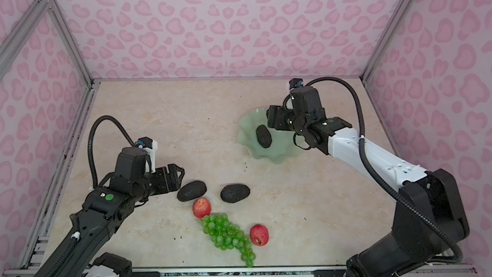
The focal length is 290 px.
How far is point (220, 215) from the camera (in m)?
0.814
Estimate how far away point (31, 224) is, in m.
0.903
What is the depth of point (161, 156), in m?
1.003
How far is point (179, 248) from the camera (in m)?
0.814
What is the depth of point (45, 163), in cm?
98.2
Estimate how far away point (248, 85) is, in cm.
121.2
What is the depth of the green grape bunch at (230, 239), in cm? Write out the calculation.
True size: about 17.2 cm
Edge pixels: (207, 215), (252, 263)
Apparent size = sqrt((252 - 207)^2 + (263 - 215)^2) = 66 px
Distance from the camera = focal length * true size / apparent size = 290 * 17.2 / 66 = 75.6 cm
